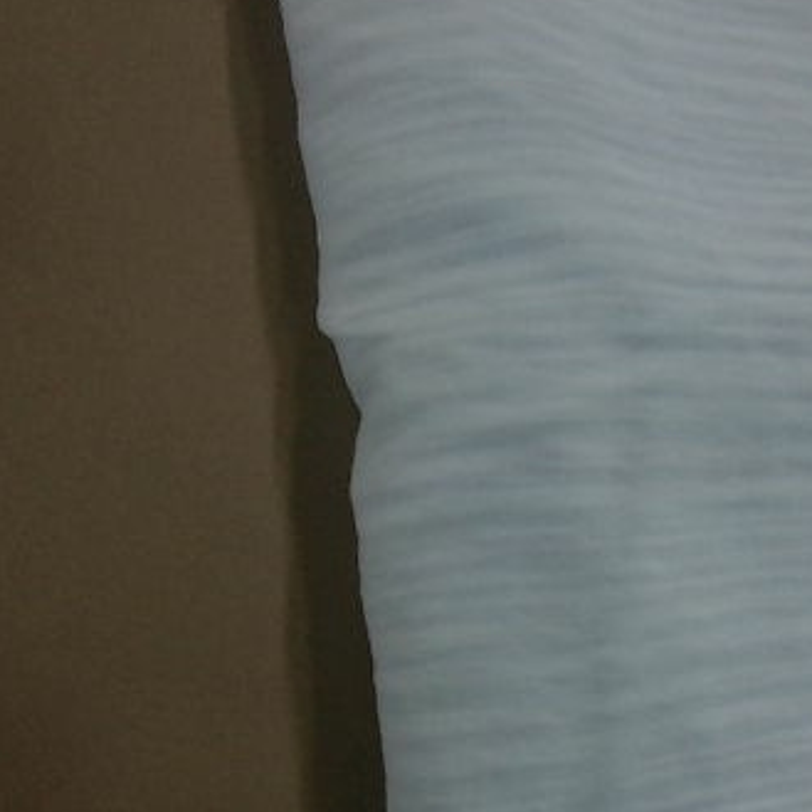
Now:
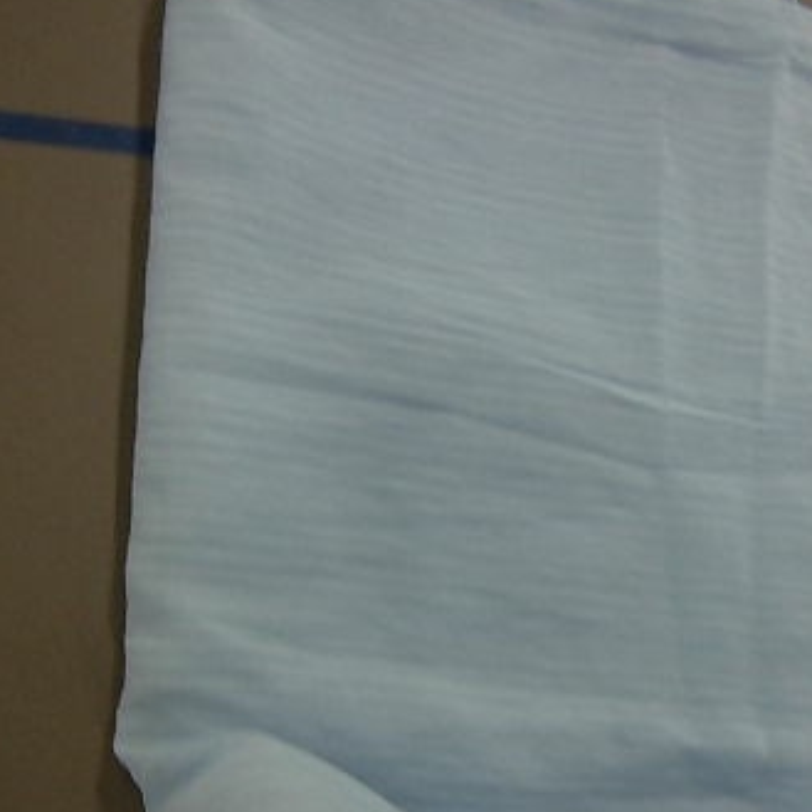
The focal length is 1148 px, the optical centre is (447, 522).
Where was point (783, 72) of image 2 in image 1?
out of view
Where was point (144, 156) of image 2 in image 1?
out of view
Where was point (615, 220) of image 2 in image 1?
out of view
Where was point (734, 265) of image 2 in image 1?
out of view
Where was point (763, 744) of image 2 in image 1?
out of view
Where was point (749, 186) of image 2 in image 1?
out of view
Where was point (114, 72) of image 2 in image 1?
out of view
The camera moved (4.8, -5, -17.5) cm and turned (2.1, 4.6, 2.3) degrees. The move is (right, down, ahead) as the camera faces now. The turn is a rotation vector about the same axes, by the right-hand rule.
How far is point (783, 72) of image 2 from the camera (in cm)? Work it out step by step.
In image 1: out of view, so can't triangulate
Estimated depth ≈ 45.0 cm
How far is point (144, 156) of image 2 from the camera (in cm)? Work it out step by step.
In image 1: out of view, so can't triangulate
Estimated depth ≈ 38.0 cm
